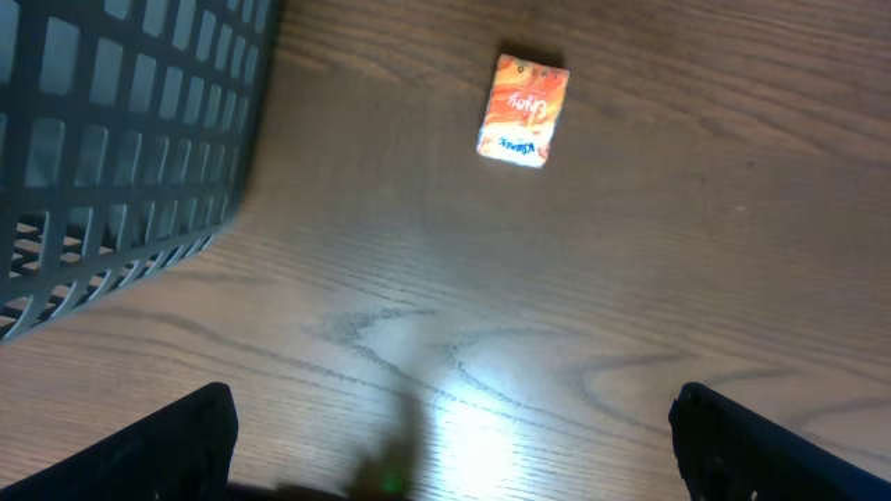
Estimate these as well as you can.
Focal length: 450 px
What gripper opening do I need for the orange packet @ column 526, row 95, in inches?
It's about 2.0 in across.
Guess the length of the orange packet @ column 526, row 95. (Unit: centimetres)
close to 7.3 cm
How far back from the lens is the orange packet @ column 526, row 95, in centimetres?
The depth is 33.4 cm.
